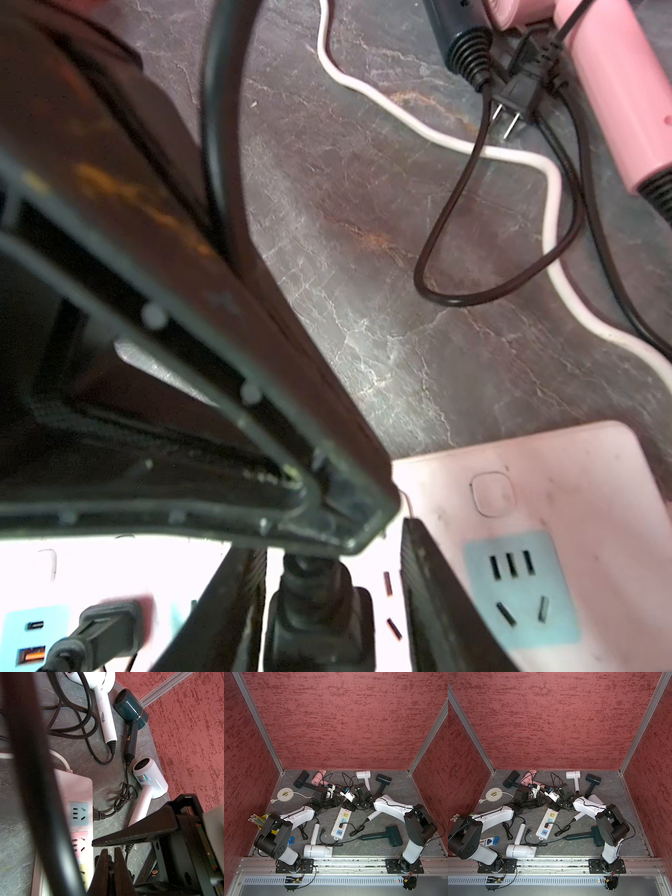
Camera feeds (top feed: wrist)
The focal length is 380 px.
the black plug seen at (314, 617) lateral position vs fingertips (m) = 0.004 left
